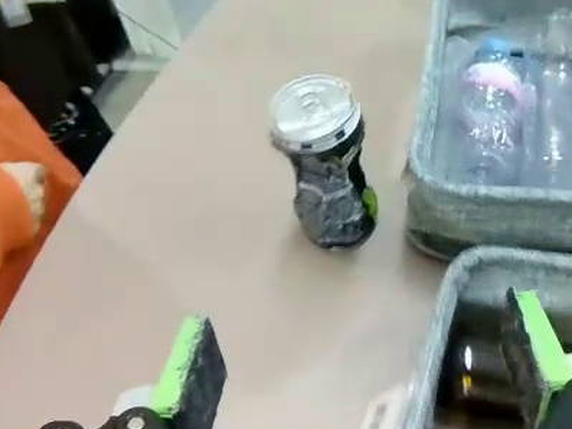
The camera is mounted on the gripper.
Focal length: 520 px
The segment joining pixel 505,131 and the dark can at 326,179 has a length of 0.152 m.
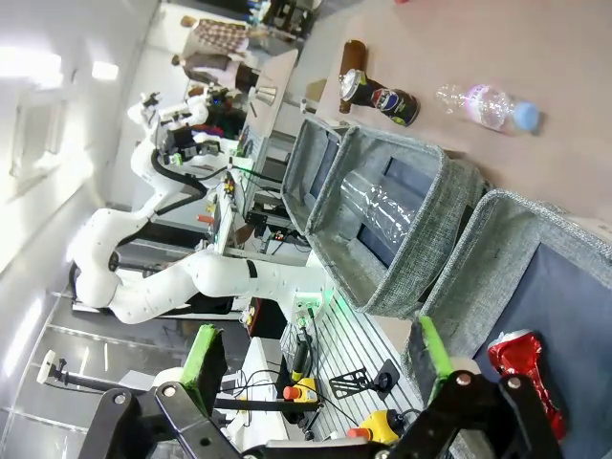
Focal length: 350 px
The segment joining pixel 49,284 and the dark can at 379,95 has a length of 4.278 m.
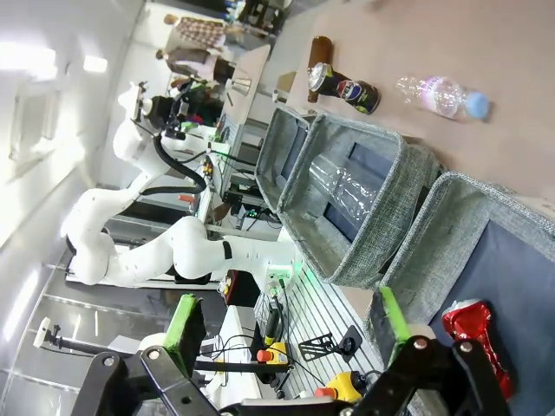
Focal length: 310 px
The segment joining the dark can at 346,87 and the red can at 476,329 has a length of 0.456 m.
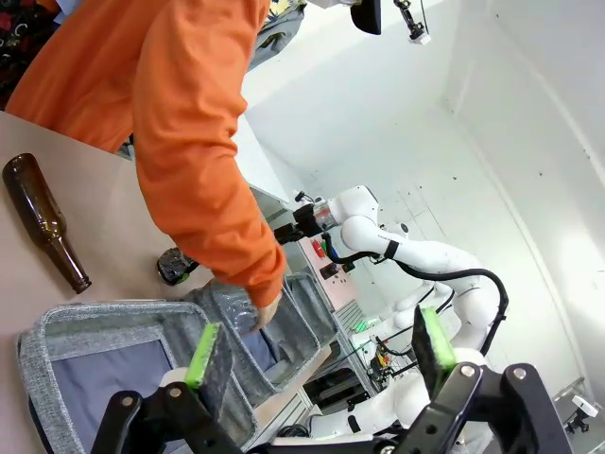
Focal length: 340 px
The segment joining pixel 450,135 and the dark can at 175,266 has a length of 3.919 m.
